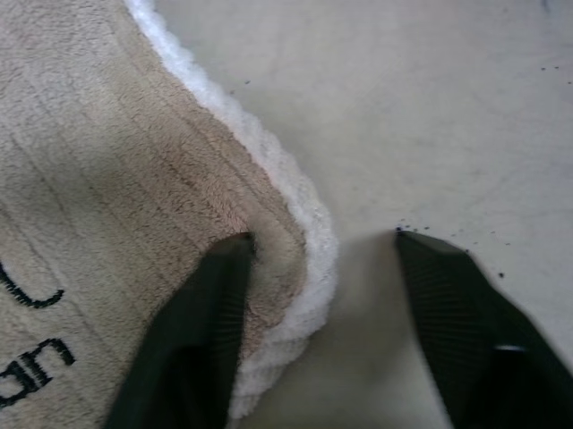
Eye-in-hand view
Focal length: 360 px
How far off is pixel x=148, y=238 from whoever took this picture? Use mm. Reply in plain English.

I'd estimate 98 mm.

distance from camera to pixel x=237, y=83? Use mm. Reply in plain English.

Estimated at 113 mm.

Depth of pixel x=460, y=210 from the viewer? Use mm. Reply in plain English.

That's 110 mm.

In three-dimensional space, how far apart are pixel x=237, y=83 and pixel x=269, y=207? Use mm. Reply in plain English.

I get 43 mm.

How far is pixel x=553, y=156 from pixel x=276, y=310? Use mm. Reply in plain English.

Roughly 99 mm in a straight line.

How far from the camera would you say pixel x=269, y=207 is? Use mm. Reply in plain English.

102 mm.

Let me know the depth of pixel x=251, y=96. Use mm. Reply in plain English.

Somewhere near 112 mm.

